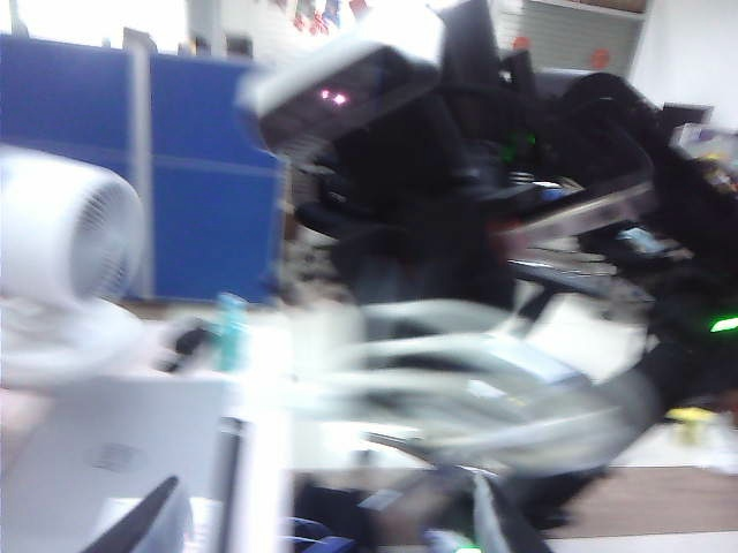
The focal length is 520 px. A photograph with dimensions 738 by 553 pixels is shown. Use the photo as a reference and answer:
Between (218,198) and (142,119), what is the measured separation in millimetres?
471

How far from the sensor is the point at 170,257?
2.628 metres

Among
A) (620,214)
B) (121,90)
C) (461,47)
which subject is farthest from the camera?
(121,90)

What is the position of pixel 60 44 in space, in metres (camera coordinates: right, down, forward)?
(-1.349, -0.991, 2.220)

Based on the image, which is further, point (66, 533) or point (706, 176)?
point (66, 533)

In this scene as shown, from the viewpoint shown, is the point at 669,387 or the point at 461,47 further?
the point at 669,387

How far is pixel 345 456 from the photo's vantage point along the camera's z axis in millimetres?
1753

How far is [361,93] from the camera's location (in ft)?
0.575

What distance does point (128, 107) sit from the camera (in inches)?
92.58

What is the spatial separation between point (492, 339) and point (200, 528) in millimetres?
448

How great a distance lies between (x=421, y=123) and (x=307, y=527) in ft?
3.277

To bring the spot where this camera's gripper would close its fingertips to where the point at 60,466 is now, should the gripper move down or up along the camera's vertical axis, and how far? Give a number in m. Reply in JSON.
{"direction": "down", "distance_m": 0.165}

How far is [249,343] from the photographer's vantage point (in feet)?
2.920

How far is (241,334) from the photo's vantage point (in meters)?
0.818

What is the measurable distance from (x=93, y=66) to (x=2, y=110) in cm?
45.3

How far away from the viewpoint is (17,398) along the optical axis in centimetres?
67.9

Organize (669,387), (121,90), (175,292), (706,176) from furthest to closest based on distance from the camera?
(175,292) → (121,90) → (669,387) → (706,176)

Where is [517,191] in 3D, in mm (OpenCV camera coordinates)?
(49, -31, 187)

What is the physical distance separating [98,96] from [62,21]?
77.12 inches

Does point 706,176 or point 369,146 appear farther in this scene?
point 706,176

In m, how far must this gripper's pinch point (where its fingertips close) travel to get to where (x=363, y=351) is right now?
0.072

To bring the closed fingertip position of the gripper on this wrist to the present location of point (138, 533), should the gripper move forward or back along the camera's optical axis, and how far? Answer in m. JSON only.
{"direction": "back", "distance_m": 0.018}

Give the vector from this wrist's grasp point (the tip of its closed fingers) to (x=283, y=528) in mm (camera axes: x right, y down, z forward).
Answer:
(-92, 227, 461)

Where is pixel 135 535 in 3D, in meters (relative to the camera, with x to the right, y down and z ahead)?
(-0.035, 0.037, 0.077)

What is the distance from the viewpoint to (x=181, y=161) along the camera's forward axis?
2.462 metres

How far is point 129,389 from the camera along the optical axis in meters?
0.708

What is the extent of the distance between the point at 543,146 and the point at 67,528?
535 millimetres
